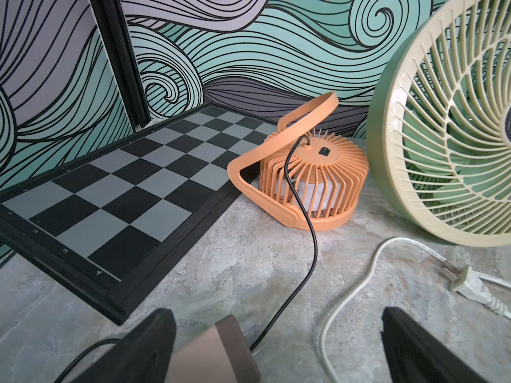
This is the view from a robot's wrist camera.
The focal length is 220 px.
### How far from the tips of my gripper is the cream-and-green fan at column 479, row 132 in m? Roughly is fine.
0.22m

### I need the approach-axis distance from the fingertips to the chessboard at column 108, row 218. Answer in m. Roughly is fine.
0.09m

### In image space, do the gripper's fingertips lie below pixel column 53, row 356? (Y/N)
N

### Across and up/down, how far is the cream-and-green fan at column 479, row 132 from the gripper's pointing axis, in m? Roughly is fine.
right: 0.17m, then up: 0.05m

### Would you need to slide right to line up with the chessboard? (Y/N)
N

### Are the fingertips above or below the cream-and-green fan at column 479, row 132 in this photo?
below

